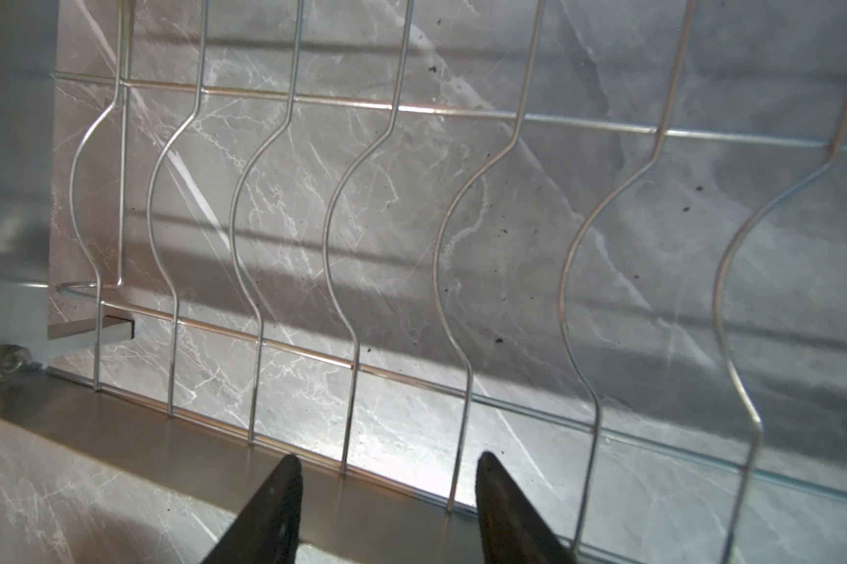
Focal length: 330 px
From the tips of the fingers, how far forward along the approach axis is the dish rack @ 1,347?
0.045 m.
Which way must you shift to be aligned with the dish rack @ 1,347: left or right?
Left.
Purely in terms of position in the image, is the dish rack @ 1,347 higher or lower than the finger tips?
Higher.
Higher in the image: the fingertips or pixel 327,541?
The fingertips.
